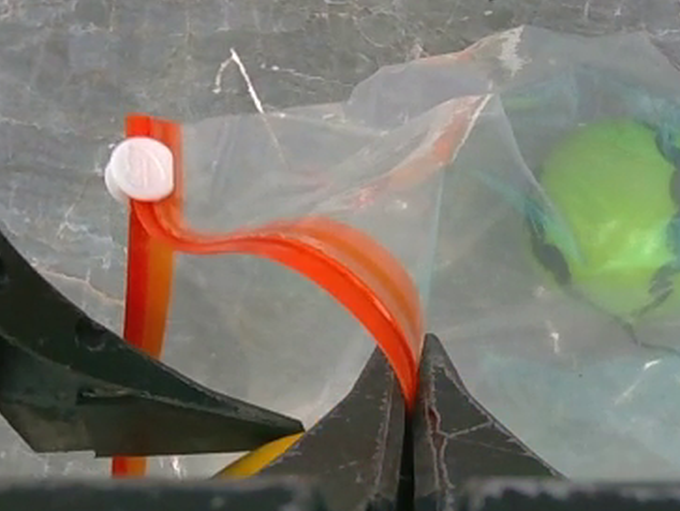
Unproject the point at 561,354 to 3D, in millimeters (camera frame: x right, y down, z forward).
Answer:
(106, 48, 341)

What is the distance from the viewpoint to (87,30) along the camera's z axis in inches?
16.77

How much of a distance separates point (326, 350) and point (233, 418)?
17.4 centimetres

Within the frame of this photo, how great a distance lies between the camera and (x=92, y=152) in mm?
423

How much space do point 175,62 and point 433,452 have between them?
361mm

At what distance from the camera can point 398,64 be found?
1.218 ft

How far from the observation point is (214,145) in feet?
1.29

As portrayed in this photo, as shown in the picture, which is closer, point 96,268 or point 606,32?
point 606,32

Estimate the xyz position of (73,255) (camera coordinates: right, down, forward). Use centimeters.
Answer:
(-14.7, 0.0, 42.4)

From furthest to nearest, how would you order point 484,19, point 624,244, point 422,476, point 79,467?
point 79,467
point 484,19
point 624,244
point 422,476

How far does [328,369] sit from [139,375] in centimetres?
19.6

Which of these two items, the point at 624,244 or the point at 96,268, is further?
the point at 96,268

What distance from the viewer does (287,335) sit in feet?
1.25

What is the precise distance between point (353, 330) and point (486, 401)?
2.96 inches

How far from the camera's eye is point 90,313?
0.42 metres

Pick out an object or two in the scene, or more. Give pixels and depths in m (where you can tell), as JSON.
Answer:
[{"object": "zipper", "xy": [145, 306]}, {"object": "zip-top bag", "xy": [289, 352], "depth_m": 0.381}]

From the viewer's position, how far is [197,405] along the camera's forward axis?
0.20 meters

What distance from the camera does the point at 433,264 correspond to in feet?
1.16
